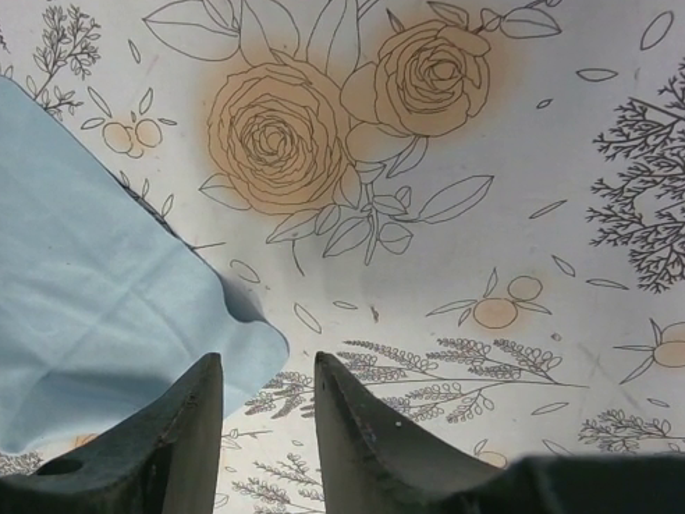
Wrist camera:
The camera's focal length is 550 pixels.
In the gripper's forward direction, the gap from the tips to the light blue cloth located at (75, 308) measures 4.6 centimetres.
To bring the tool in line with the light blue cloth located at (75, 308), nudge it left.
